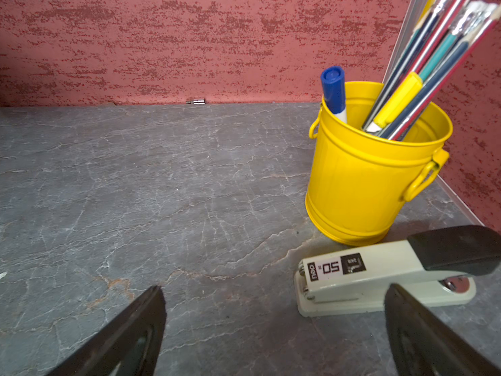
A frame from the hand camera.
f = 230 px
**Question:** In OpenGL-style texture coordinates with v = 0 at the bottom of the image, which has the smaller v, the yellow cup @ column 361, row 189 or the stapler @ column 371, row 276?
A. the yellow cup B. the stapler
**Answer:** B.

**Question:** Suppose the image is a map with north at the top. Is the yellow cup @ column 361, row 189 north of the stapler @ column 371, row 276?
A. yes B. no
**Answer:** A.

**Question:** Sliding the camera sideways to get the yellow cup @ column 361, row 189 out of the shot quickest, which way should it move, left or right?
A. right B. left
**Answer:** B.

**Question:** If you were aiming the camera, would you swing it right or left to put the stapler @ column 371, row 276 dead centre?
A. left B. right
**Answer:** B.

